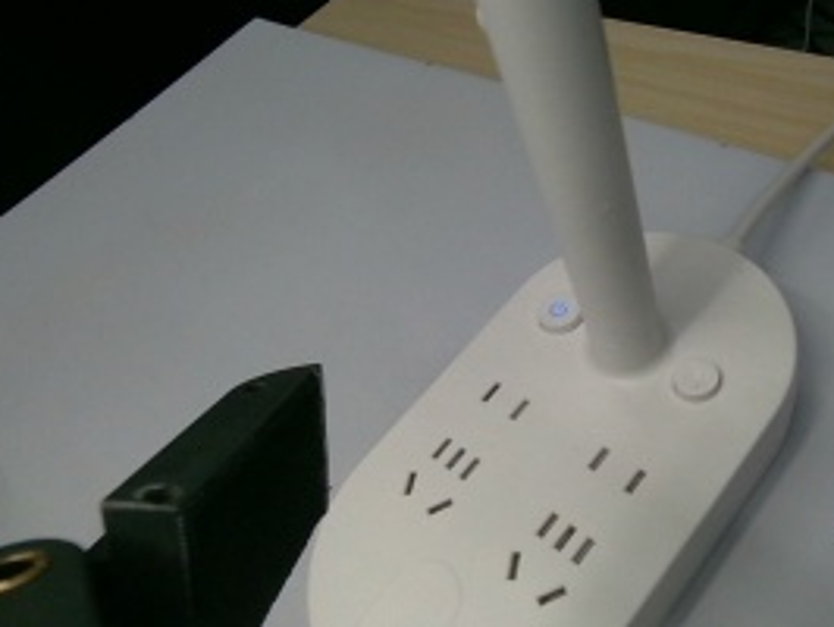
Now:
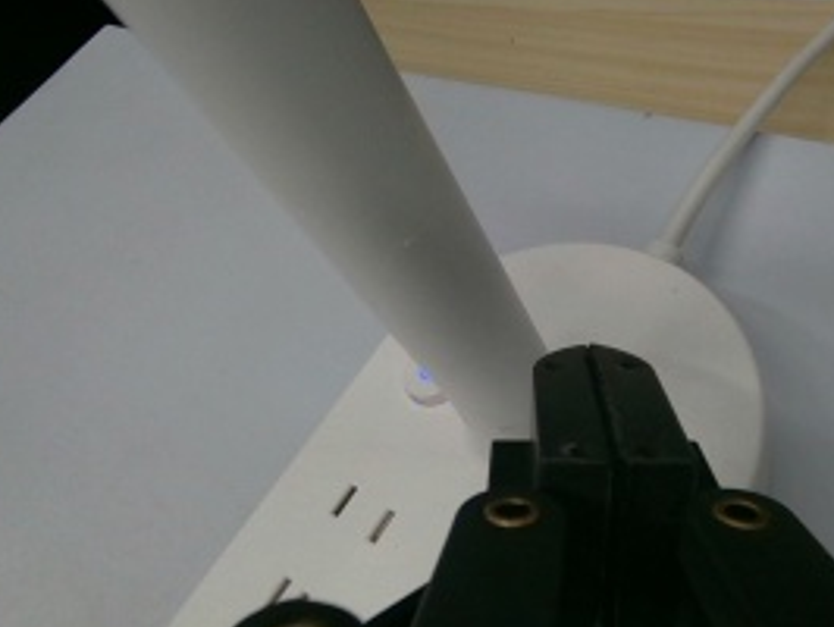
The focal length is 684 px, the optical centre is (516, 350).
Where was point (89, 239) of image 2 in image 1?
[246, 195]
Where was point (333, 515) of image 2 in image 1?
[483, 400]
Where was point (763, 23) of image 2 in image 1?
[822, 81]
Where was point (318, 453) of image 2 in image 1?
[470, 359]
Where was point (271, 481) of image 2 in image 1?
[410, 388]
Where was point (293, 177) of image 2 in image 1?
[559, 159]
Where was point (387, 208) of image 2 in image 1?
[602, 183]
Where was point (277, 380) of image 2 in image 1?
[414, 317]
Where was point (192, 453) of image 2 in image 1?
[344, 364]
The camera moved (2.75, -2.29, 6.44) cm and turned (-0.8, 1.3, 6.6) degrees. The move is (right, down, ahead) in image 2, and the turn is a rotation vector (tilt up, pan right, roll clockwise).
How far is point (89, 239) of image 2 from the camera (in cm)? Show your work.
Match in image 1: (246, 195)
Lens distortion: small
Without the rotation = (246, 195) rotated by (0.8, -1.3, -6.6) degrees = (210, 217)
Disparity in x = 210 - 89 = 121 px
Pixels from centre = 210 - 516 = -306 px
Depth = (focal length * move right - pixels from centre * move ahead) / disparity = (684 * 2.75 - (-306) * 6.44) / 121 = (1881 - (-1970.64)) / 121 = 3851.64 / 121 = 31.8 cm
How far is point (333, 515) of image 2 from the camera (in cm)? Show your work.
Match in image 1: (483, 400)
Lens distortion: small
Without the rotation = (483, 400) rotated by (0.8, -1.3, -6.6) degrees = (473, 395)
Disparity in x = 473 - 333 = 140 px
Pixels from centre = 473 - 516 = -43 px
Depth = (focal length * move right - pixels from centre * move ahead) / disparity = (684 * 2.75 - (-43) * 6.44) / 140 = (1881 - (-276.92)) / 140 = 2157.92 / 140 = 15.4 cm
